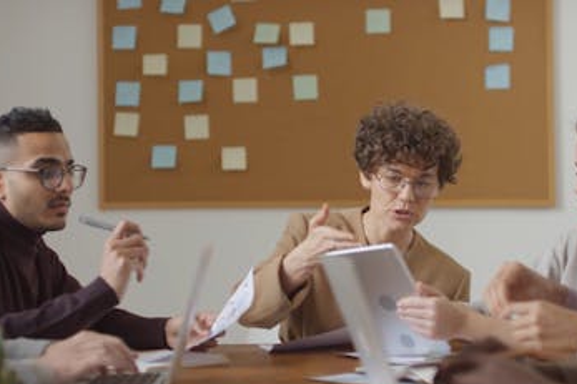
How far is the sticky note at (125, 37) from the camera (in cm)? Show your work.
Endpoints: (111, 37), (136, 37)
Real size ≈ 9.1 cm
Size in the image = 136 − 111 = 25 px
Focal length ≈ 980 px
Depth = focal length × real size / size in the image = 980 × 9.1 / 25 = 356.7 cm
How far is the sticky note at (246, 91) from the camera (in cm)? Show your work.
Endpoints: (245, 77), (245, 103)
Real size ≈ 9.2 cm
Size in the image = 103 − 77 = 26 px
Depth = focal length × real size / size in the image = 980 × 9.2 / 26 = 346.8 cm
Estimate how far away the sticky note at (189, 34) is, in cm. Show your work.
Endpoints: (176, 36), (202, 36)
Real size ≈ 9.2 cm
Size in the image = 202 − 176 = 26 px
Depth = focal length × real size / size in the image = 980 × 9.2 / 26 = 346.8 cm
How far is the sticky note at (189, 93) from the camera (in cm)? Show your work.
Endpoints: (177, 91), (203, 91)
Real size ≈ 9.4 cm
Size in the image = 203 − 177 = 26 px
Depth = focal length × real size / size in the image = 980 × 9.4 / 26 = 354.3 cm
